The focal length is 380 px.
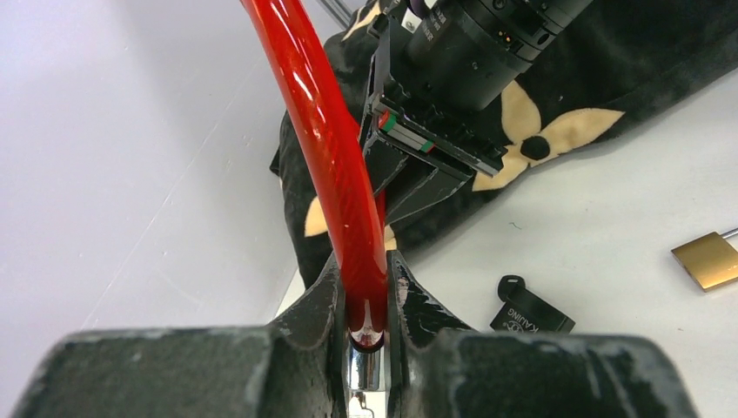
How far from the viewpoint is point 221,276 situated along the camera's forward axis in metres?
0.61

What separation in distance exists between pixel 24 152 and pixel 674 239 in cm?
70.2

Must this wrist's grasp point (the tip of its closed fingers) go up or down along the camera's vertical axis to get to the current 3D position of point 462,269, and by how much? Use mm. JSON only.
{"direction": "down", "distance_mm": 48}

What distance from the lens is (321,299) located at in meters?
0.10

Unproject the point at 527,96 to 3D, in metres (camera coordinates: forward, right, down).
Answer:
(0.370, 0.151, -0.113)

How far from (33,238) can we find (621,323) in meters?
0.65

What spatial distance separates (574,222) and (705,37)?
0.19 meters

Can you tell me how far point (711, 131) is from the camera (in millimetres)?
323

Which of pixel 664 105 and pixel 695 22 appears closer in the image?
pixel 695 22

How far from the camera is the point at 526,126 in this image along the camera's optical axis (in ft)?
1.28

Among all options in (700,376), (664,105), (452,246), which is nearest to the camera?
(700,376)

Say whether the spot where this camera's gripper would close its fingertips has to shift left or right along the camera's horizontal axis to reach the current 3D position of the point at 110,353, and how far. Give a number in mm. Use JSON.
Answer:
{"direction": "left", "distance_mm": 22}

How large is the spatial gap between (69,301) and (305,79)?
0.56 metres

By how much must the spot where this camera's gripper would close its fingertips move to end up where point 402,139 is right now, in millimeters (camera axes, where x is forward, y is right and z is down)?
(37, 16, -53)

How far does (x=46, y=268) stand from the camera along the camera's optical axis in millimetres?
469

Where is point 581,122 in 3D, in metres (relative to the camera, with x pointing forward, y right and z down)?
(0.371, 0.206, -0.087)

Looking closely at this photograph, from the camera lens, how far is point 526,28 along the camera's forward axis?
167 millimetres

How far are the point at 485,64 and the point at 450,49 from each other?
0.059 ft

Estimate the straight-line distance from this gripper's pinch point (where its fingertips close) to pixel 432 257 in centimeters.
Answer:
32.6

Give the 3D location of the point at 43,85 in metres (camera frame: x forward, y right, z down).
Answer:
(0.480, -0.427, -0.160)

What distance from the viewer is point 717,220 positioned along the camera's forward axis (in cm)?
28.6

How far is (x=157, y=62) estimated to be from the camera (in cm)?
57.2

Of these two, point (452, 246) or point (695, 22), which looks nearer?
point (695, 22)

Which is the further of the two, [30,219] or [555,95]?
[30,219]

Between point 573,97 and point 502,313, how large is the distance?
21.9 centimetres

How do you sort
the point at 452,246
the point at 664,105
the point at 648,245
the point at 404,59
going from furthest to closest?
the point at 452,246 → the point at 664,105 → the point at 648,245 → the point at 404,59

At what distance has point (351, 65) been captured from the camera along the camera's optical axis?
1.406ft
